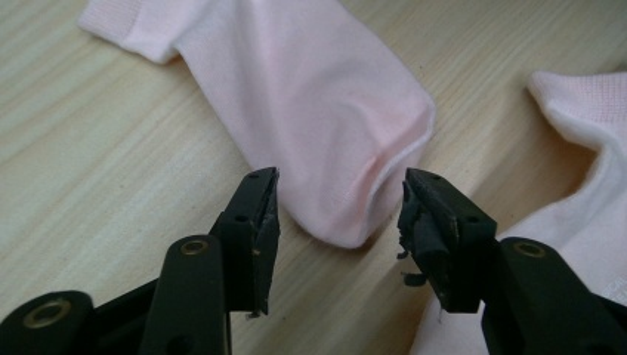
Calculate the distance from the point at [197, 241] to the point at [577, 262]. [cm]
13.4
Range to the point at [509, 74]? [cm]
13.9
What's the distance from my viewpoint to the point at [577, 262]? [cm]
11.8
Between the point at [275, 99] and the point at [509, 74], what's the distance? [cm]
10.2
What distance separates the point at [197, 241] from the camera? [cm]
7.0
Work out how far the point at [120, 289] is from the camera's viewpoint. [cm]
11.6
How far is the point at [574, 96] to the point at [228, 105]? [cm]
13.4
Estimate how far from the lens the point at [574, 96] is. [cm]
12.6
